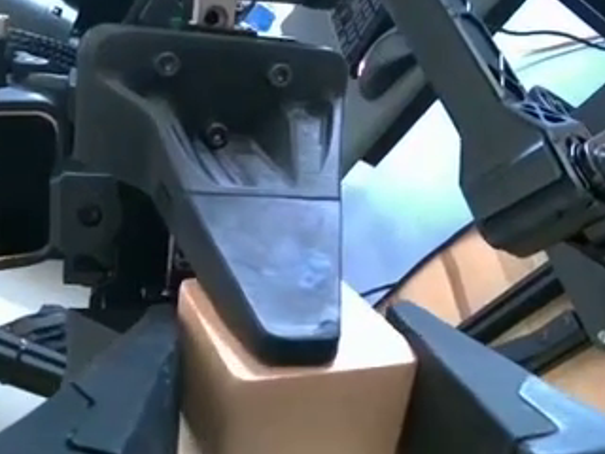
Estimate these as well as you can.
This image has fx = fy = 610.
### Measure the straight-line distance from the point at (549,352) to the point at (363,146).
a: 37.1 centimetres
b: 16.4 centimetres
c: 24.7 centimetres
a

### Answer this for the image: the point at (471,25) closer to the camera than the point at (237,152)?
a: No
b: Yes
a

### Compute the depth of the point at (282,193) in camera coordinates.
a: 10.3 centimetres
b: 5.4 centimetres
a

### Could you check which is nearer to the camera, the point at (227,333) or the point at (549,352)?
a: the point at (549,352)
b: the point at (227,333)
b

